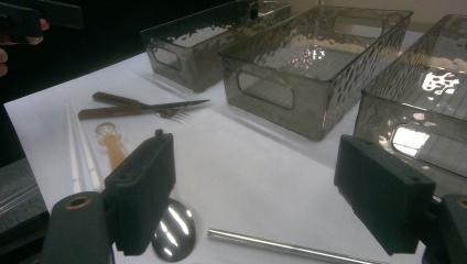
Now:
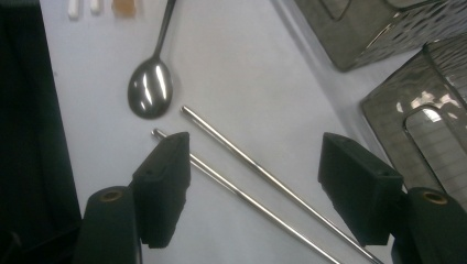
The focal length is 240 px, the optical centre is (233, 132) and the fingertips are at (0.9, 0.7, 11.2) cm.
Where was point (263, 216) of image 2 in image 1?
out of view
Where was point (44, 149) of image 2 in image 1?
out of view
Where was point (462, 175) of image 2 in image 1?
out of view
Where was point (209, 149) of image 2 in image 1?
[249, 257]
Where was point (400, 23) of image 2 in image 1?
[335, 90]
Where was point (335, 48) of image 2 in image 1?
[302, 128]
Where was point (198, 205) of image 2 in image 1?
out of view
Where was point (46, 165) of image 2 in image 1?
out of view
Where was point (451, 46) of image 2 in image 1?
[377, 86]
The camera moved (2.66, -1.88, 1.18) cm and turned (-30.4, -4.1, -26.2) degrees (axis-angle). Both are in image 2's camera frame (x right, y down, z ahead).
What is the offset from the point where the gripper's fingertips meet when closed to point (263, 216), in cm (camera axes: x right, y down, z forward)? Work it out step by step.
Match in image 1: out of view, so can't triangulate
Depth by eye ≈ 18.0 cm
Right of the camera = (x − centre x) × depth / focal length = (263 − 233) × 18.0 / 240 = 2.2 cm
Down from the camera = (y − centre y) × depth / focal length = (216 − 132) × 18.0 / 240 = 6.3 cm
Offset = (right, down, depth) − fingertips = (2.2, 6.3, 18.0) − (0.9, 0.7, 11.2) = (1.3, 5.6, 6.8) cm
Between the fingers? no
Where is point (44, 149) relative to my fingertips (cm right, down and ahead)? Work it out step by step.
Match in image 1: out of view, so can't triangulate
Depth by eye ≈ 20.8 cm
Right of the camera = (x − centre x) × depth / focal length = (44 − 233) × 20.8 / 240 = -16.4 cm
Down from the camera = (y − centre y) × depth / focal length = (149 − 132) × 20.8 / 240 = 1.5 cm
Offset = (right, down, depth) − fingertips = (-16.4, 1.5, 20.8) − (0.9, 0.7, 11.2) = (-17.3, 0.8, 9.6) cm
Between the fingers? no
